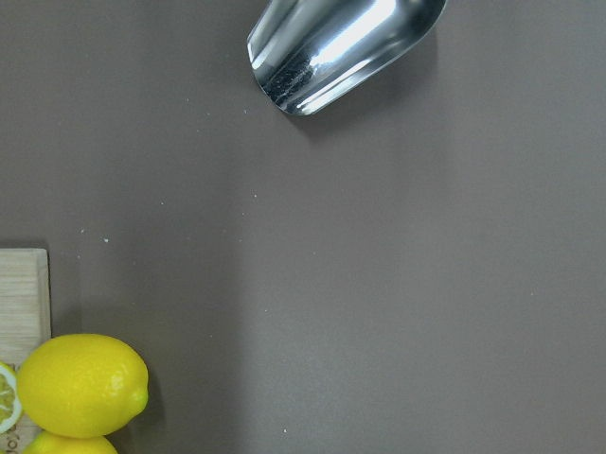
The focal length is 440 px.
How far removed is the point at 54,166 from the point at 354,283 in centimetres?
24.7

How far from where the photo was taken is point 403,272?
332mm

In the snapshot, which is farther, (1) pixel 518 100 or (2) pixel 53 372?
(1) pixel 518 100

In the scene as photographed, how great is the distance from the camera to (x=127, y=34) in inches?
13.00

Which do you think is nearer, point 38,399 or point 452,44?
point 38,399

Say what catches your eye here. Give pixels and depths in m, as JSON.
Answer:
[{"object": "whole lemons", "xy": [80, 383], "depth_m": 0.282}, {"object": "metal scoop", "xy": [342, 46], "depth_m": 0.301}]

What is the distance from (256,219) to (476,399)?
0.218 metres

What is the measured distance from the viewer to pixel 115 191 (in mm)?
336

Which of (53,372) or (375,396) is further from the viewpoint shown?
(375,396)

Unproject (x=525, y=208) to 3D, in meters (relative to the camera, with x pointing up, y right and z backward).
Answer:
(0.013, 0.166, -0.327)

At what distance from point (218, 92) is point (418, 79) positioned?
0.150 metres

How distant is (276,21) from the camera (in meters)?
0.303

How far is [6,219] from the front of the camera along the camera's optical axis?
1.113 feet

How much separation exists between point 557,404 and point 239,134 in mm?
319

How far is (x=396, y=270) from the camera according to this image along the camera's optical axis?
0.332 meters

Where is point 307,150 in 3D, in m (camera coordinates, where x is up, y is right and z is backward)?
(0.056, 0.002, -0.330)

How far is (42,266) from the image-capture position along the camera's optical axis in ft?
1.082

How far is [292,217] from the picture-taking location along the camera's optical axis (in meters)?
0.333
